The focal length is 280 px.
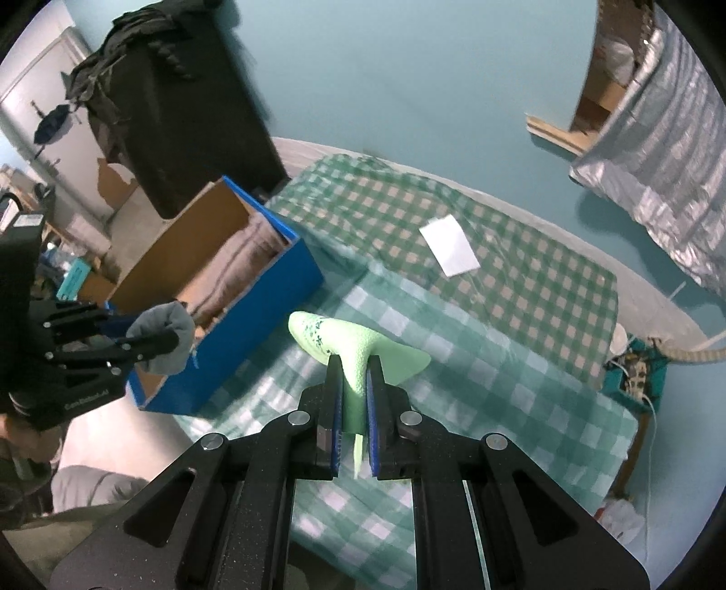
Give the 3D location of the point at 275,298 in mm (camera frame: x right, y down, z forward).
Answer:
(-97, 6, 346)

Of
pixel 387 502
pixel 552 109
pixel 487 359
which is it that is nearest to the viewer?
pixel 387 502

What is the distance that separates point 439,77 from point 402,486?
2.687 feet

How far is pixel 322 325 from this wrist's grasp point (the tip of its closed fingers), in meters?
0.026

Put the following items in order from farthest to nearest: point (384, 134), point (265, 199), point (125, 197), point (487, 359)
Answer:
point (125, 197)
point (265, 199)
point (384, 134)
point (487, 359)

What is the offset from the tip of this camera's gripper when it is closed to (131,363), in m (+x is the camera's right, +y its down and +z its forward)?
(-0.150, 0.011, 0.012)

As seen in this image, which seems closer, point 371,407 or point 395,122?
point 371,407

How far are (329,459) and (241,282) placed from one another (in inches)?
13.09

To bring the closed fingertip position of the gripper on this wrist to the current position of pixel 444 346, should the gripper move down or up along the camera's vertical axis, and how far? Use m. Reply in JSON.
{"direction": "down", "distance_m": 0.032}

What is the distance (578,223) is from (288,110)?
3.550 feet

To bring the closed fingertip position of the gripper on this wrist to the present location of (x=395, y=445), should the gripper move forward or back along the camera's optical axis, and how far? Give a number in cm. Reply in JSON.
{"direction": "back", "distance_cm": 6.0}

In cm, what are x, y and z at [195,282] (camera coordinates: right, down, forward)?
(-28.8, -2.2, 46.0)

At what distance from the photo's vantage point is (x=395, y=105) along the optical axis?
0.669 metres

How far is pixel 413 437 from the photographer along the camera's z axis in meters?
0.070

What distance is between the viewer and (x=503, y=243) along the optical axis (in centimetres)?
73.1

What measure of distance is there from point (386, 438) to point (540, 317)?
2.517 feet

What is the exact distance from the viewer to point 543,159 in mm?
535

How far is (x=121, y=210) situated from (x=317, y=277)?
286.0 cm

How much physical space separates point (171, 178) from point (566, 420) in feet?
4.076

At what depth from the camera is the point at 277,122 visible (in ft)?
3.243

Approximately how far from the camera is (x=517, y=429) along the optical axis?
0.279 m

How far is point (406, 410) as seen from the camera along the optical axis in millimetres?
85

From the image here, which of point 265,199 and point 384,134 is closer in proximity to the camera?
point 384,134

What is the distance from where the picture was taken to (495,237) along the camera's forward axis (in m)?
0.741

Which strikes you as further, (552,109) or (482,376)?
(552,109)

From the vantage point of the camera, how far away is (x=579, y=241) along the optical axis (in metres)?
0.644

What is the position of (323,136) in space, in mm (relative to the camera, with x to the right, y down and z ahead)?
(-107, -602, 948)
